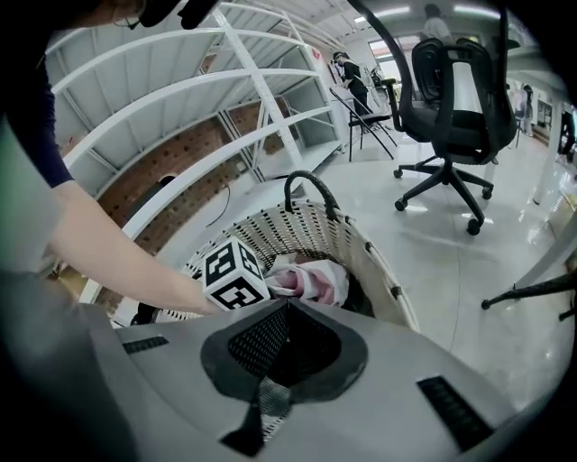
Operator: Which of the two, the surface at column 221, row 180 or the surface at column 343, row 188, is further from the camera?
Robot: The surface at column 221, row 180
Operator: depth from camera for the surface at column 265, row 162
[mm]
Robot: 1503 millimetres
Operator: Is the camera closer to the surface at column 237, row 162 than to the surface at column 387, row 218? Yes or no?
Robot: No
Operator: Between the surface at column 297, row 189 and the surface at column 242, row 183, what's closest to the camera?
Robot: The surface at column 297, row 189
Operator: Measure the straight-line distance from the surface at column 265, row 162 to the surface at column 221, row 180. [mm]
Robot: 578 millimetres
